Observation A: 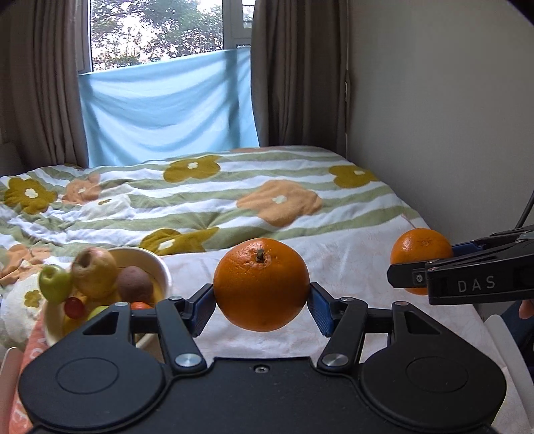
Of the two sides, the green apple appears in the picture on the left.
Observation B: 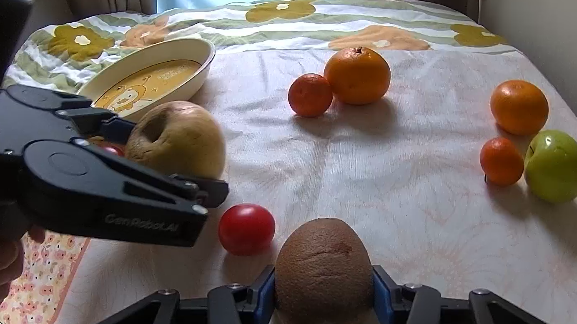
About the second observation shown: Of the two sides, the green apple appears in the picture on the right.
